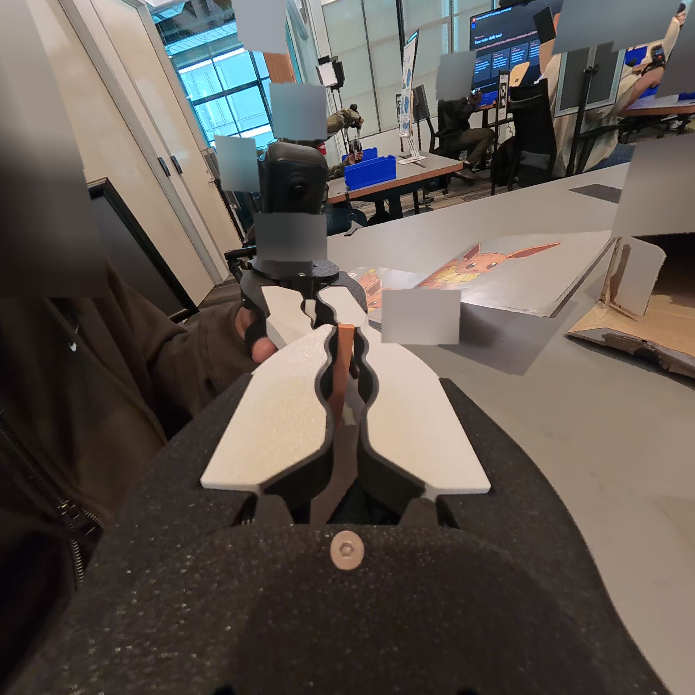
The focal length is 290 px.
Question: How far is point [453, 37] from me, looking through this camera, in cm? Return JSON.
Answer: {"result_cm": 447.4}

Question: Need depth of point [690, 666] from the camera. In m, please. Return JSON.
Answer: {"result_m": 0.114}

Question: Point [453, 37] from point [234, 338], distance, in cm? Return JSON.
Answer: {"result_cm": 655.9}

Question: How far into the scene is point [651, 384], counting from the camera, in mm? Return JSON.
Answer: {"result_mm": 212}

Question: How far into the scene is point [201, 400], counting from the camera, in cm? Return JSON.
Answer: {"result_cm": 30.6}

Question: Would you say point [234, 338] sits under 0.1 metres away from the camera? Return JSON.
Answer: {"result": false}

